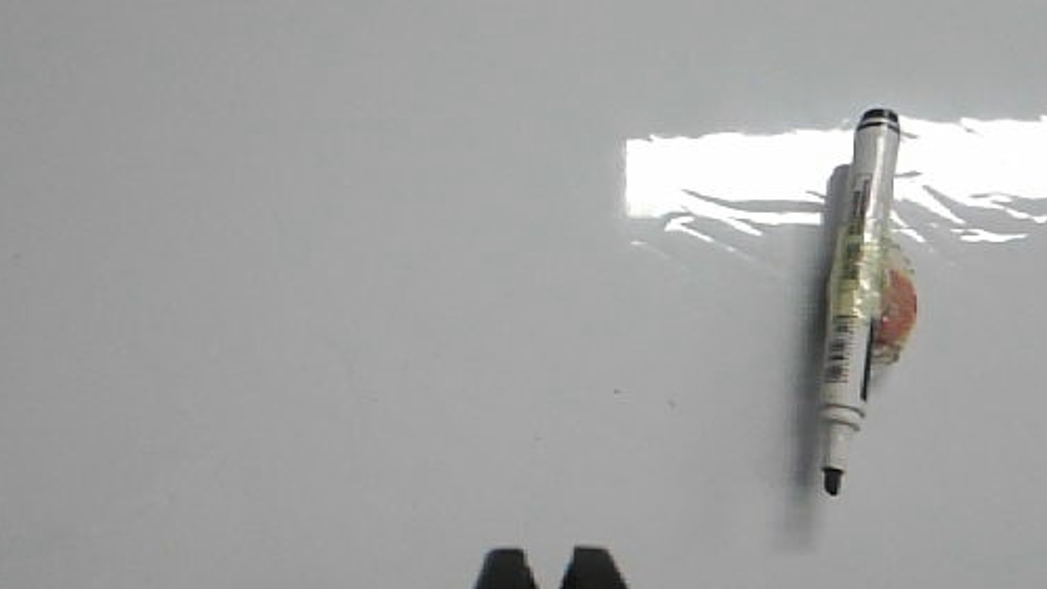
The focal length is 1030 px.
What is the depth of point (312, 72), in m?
0.389
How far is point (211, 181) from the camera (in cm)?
37.3
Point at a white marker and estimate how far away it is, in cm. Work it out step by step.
Location: (856, 263)
Edges: (829, 298), (881, 304)
Size in the image = sqrt((881 - 829)^2 + (304 - 298)^2) = 52 px
Physical size: about 1.6 cm
Distance from the camera = focal length * physical size / size in the image = 1030 * 1.6 / 52 = 31.7 cm
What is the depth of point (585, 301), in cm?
35.8
